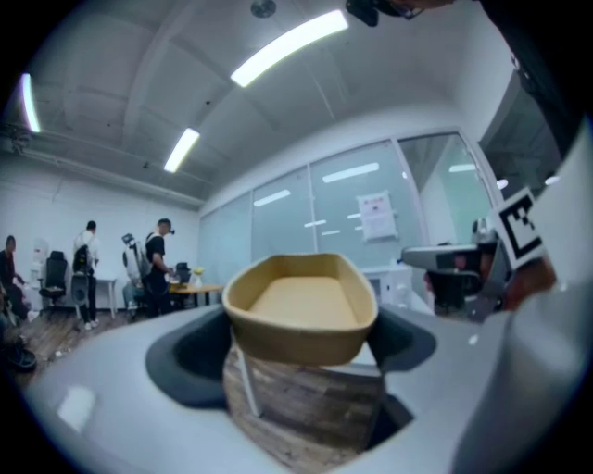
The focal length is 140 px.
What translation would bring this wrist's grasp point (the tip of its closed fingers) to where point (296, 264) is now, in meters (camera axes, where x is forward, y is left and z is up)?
(0.060, 0.009, 0.021)

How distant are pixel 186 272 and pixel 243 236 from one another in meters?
1.542

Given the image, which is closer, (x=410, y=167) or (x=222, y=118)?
(x=410, y=167)

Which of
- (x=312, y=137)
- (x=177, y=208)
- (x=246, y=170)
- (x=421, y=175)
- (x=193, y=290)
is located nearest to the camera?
(x=421, y=175)

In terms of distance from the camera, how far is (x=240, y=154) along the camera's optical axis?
259.0 cm

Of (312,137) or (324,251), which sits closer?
(324,251)

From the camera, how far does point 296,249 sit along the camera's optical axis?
163.4 centimetres

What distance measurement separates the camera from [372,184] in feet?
4.247

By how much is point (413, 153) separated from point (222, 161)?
11.584ft

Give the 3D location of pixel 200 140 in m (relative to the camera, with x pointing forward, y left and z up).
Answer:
(2.103, 1.921, 1.937)

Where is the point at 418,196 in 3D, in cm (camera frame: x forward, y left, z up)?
(104.6, -113.3, 38.7)

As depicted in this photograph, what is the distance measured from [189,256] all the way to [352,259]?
344.5 cm

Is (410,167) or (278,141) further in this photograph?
(278,141)

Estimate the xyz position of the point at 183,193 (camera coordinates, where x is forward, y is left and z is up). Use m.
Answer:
(2.774, 2.773, 1.095)

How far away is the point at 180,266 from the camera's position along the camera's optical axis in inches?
96.06

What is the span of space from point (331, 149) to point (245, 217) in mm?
1622

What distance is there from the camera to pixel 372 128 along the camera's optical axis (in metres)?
1.338

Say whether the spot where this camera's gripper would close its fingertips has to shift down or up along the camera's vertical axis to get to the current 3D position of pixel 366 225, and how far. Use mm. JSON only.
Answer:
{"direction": "up", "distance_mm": 174}

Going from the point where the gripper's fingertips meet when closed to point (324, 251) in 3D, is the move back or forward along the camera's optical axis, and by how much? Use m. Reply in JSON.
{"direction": "forward", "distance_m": 1.352}

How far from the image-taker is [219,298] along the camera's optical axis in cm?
231.2

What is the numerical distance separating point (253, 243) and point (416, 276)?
196.1cm

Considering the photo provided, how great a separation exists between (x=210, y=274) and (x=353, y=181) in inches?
116.14

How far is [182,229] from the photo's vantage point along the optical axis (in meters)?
2.757

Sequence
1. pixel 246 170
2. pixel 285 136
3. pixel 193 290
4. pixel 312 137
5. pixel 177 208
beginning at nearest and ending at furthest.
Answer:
pixel 193 290, pixel 312 137, pixel 285 136, pixel 246 170, pixel 177 208

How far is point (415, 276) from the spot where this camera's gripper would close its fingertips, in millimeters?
1276

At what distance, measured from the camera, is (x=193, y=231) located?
2990 mm

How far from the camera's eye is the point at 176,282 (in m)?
1.546
